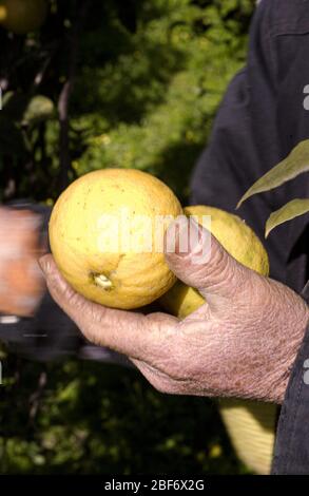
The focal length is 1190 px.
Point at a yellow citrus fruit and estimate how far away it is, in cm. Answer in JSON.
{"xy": [113, 236], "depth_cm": 78.8}
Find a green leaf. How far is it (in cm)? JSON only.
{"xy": [38, 110], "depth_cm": 123.5}
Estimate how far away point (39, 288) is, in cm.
90.4
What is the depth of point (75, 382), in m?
1.70
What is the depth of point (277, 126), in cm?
105.6
